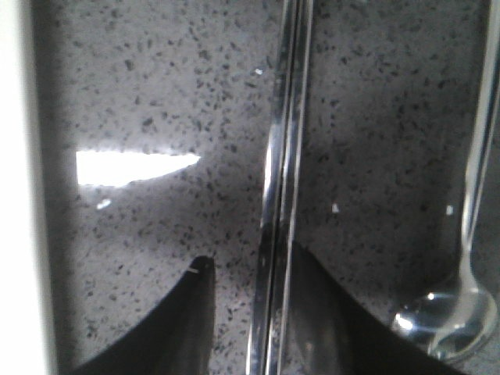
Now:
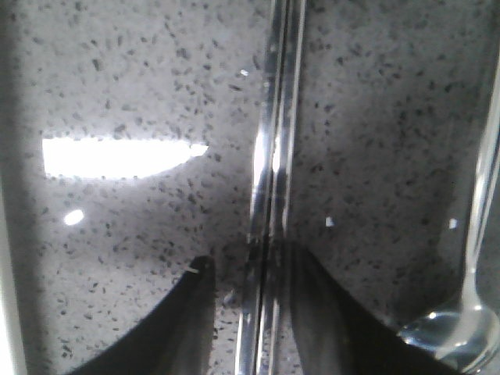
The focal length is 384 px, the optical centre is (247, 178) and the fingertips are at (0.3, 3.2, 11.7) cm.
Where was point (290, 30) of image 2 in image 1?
[299, 32]
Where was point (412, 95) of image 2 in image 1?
[409, 91]
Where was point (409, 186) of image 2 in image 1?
[408, 175]
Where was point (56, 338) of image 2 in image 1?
[83, 318]
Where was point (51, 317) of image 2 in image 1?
[79, 298]
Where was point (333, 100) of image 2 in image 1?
[337, 96]
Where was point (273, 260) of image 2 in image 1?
[283, 243]
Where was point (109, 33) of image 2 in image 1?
[141, 38]
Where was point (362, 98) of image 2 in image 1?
[363, 94]
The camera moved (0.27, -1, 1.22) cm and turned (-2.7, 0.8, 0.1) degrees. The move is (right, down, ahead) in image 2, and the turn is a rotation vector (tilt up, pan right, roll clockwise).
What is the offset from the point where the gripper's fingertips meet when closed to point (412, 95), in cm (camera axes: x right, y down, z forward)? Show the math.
Same point in image 1: (409, 91)
Lens distortion: small
With the camera's turn undone = (409, 91) rotated by (2.7, -0.8, -0.1) degrees = (404, 72)
Parallax in y = 72 − 95 = -23 px
Pixels from centre = 72 − 178 = -106 px
Depth = (focal length × move down − pixels from centre × move ahead) / parallax = (384 × (-1) − (-106) × 1.22) / (-23) = (-384 − (-129.32)) / (-23) = -254.68 / (-23) = 11.1 cm
Right of the camera = (x − centre x) × depth / focal length = (412 − 247) × 11.1 / 384 = 4.8 cm
Down from the camera = (y − centre y) × depth / focal length = (95 − 178) × 11.1 / 384 = -2.4 cm
Offset = (right, down, depth) − fingertips = (4.8, -2.4, 11.1) − (0.3, 3.2, 11.7) = (4.5, -5.6, -0.6) cm
Is that point where the fingertips would close? no
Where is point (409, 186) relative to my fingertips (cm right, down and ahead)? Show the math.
Same point in image 1: (408, 175)
Lens distortion: small
With the camera's turn undone = (408, 175) rotated by (2.7, -0.8, -0.1) degrees = (402, 157)
Parallax in y = 157 − 186 = -29 px
Pixels from centre = 157 − 178 = -21 px
Depth = (focal length × move down − pixels from centre × move ahead) / parallax = (384 × (-1) − (-21) × 1.22) / (-29) = (-384 − (-25.62)) / (-29) = -358.38 / (-29) = 12.4 cm
Right of the camera = (x − centre x) × depth / focal length = (409 − 247) × 12.4 / 384 = 5.2 cm
Down from the camera = (y − centre y) × depth / focal length = (186 − 178) × 12.4 / 384 = 0.3 cm
Offset = (right, down, depth) − fingertips = (5.2, 0.3, 12.4) − (0.3, 3.2, 11.7) = (4.9, -2.9, 0.7) cm
Is that point where the fingertips would close? no
